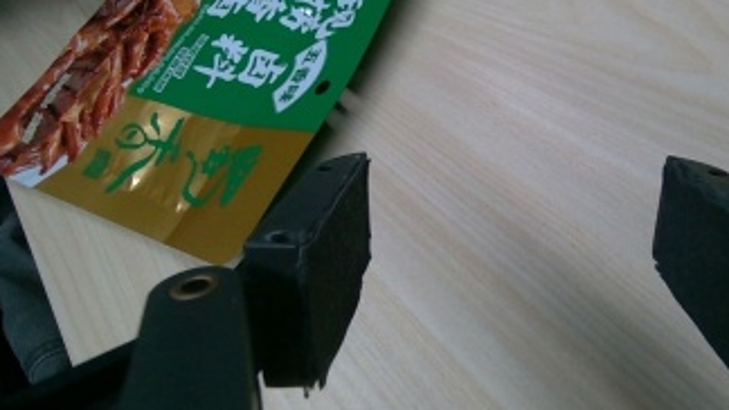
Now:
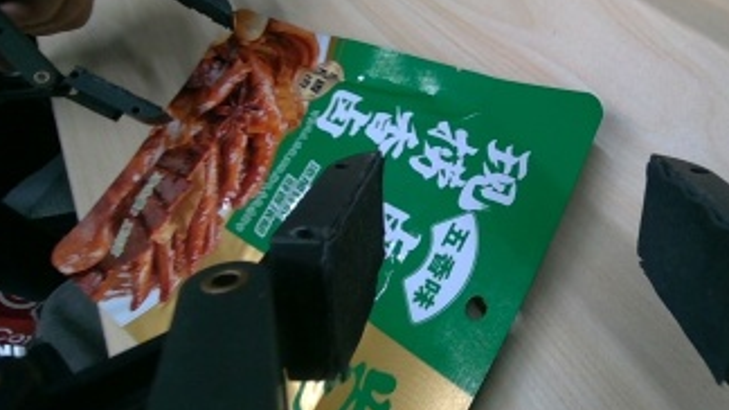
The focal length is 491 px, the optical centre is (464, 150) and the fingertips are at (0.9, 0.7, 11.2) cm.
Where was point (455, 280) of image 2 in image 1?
[309, 79]
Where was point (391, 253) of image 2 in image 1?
[264, 82]
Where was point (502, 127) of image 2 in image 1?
out of view
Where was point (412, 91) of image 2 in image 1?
out of view
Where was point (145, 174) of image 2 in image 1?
[54, 81]
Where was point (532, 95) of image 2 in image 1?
out of view
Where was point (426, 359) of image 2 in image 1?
[285, 128]
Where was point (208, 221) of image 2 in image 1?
[112, 94]
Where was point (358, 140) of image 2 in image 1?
[241, 15]
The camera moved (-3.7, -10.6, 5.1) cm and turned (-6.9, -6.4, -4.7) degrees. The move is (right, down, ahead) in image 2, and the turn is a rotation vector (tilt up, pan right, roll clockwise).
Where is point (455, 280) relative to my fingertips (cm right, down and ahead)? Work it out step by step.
In image 1: (309, 79)
Lens distortion: small
Without the rotation = (309, 79) rotated by (6.9, 6.4, 4.7) degrees = (373, 10)
Disparity in y = 10 − 280 = -270 px
Pixels from centre = 10 − 150 = -140 px
Depth = (focal length × move down − pixels from centre × move ahead) ÷ disparity = (491 × (-10.6) − (-140) × 5.1) ÷ (-270) = (-5204.6 − (-714)) ÷ (-270) = -4490.6 ÷ (-270) = 16.6 cm
Right of the camera = (x − centre x) × depth ÷ focal length = (455 − 464) × 16.6 ÷ 491 = -0.3 cm
Down from the camera = (y − centre y) × depth ÷ focal length = (280 − 150) × 16.6 ÷ 491 = 4.4 cm
From the fingertips = (right, down, depth) − fingertips = (-0.3, 4.4, 16.6) − (0.9, 0.7, 11.2) = (-1.2, 3.7, 5.4) cm
Between the fingers? no
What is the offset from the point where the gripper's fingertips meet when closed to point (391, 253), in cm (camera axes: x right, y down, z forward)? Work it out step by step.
In image 1: (264, 82)
Lens distortion: small
Without the rotation = (264, 82) rotated by (6.9, 6.4, 4.7) degrees = (330, 10)
Disparity in y = 10 − 253 = -243 px
Pixels from centre = 10 − 150 = -140 px
Depth = (focal length × move down − pixels from centre × move ahead) ÷ disparity = (491 × (-10.6) − (-140) × 5.1) ÷ (-243) = (-5204.6 − (-714)) ÷ (-243) = -4490.6 ÷ (-243) = 18.5 cm
Right of the camera = (x − centre x) × depth ÷ focal length = (391 − 464) × 18.5 ÷ 491 = -2.8 cm
Down from the camera = (y − centre y) × depth ÷ focal length = (253 − 150) × 18.5 ÷ 491 = 3.9 cm
From the fingertips = (right, down, depth) − fingertips = (-2.8, 3.9, 18.5) − (0.9, 0.7, 11.2) = (-3.7, 3.2, 7.3) cm
Between the fingers? no
